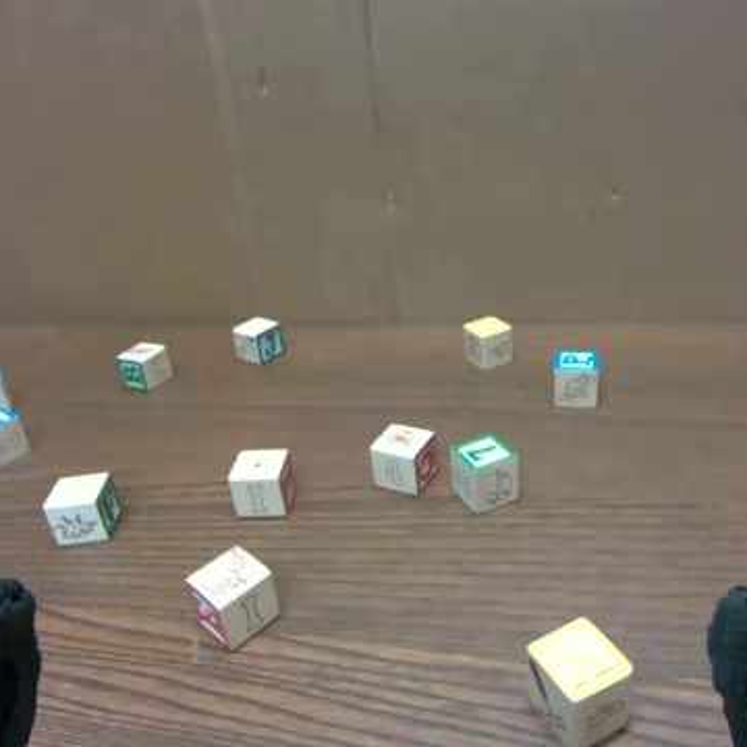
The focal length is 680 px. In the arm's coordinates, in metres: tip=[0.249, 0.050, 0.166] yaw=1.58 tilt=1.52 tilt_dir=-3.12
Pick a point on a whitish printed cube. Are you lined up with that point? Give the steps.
Whitish printed cube: pixel (233, 590)
Spot straight below the gripper: below the image
Error right in the image ≈ -0.092 m
Error up in the image ≈ 0.165 m
Image right, in the arm's axes = (cos(yaw), sin(yaw)) = (cos(1.58), sin(1.58)) = (-0.009, 1.000)
Image up, in the arm's axes = (-sin(yaw), cos(yaw)) = (-1.000, -0.009)
Move = error right × image right + error up × image up = -0.092 × (-0.009, 1.000) + 0.165 × (-1.000, -0.009) = (-0.164, -0.093) m
Target = tip + move = (0.249, 0.050) + (-0.164, -0.093) = (0.085, -0.043) m
Length of the move = √((-0.164)² + (-0.093)²) = 0.189 m
Lined up (within 0.02 m)? 0.189 ≥ 0.02, so no
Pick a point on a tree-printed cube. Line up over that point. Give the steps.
Tree-printed cube: pixel (486, 467)
Spot straight below the gripper: below the image
Error right in the image ≈ 0.037 m
Error up in the image ≈ 0.248 m
Image right, in the arm's axes = (cos(yaw), sin(yaw)) = (cos(1.58), sin(1.58)) = (-0.009, 1.000)
Image up, in the arm's axes = (-sin(yaw), cos(yaw)) = (-1.000, -0.009)
Move = error right × image right + error up × image up = 0.037 × (-0.009, 1.000) + 0.248 × (-1.000, -0.009) = (-0.248, 0.035) m
Target = tip + move = (0.249, 0.050) + (-0.248, 0.035) = (0.001, 0.085) m
Length of the move = √((-0.248)² + 0.035²) = 0.250 m
Lined up to begin with (within 0.02 m)? 0.250 ≥ 0.02, so no
